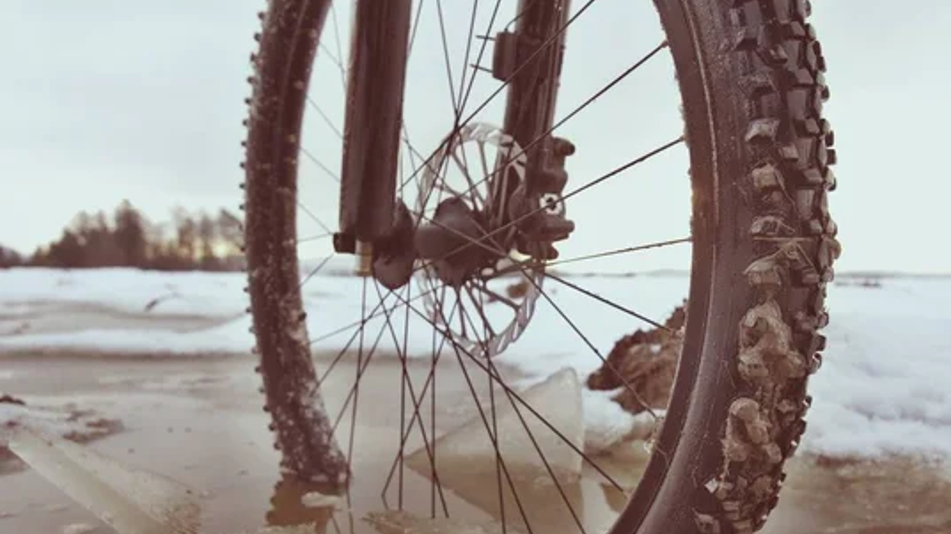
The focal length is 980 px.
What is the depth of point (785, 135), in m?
0.469
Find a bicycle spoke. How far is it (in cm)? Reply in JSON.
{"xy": [545, 208], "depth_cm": 64.7}
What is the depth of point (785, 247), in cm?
47.1
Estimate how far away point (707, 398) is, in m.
0.493
